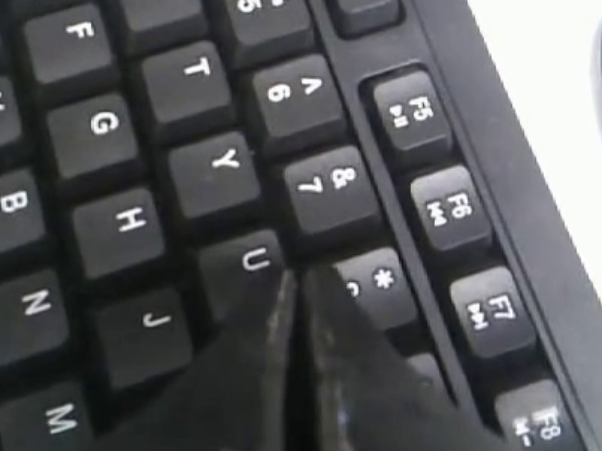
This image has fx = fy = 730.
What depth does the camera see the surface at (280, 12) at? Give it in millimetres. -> That's 135 mm.
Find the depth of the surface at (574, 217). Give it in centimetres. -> It's roughly 15.2 cm from the lens.
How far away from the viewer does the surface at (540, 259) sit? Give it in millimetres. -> I'd say 129 mm.
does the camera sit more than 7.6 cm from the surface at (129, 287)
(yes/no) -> Yes.
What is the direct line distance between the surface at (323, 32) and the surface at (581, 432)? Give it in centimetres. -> Roughly 8.2 cm in a straight line.
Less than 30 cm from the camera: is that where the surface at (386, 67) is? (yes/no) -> Yes.
